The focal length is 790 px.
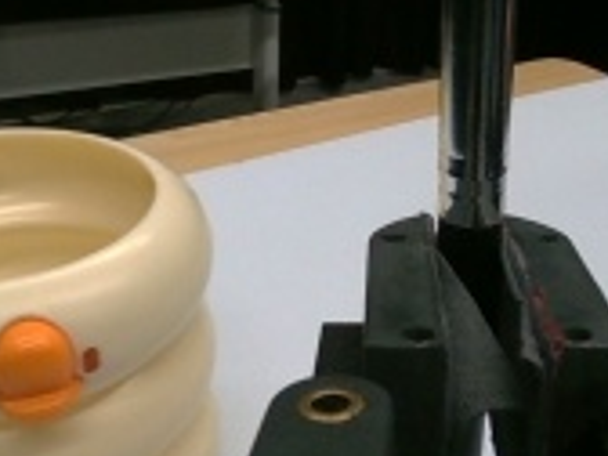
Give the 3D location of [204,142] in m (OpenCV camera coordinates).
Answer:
(-0.061, -0.053, 0.508)

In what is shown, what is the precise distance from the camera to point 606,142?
1.630 ft

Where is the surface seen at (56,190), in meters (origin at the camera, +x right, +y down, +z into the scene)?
(-0.072, -0.011, 0.240)

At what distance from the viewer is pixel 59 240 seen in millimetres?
244

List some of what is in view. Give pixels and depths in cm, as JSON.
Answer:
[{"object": "dark metal rod", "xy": [479, 30], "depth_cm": 8.9}]

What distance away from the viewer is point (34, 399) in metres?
0.17

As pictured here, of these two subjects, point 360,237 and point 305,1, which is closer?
point 360,237

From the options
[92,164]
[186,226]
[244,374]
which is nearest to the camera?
[186,226]

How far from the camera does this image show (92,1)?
1.70 metres

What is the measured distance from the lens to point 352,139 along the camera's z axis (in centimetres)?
48.2

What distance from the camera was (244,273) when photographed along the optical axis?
0.35 m

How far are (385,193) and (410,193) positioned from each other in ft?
0.05

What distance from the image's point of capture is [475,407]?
8.1 cm

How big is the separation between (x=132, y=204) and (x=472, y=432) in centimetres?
16.2

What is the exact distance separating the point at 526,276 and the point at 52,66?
1730 mm

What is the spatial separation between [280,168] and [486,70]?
35.3cm

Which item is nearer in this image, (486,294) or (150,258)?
(486,294)

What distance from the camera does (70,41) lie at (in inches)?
66.70
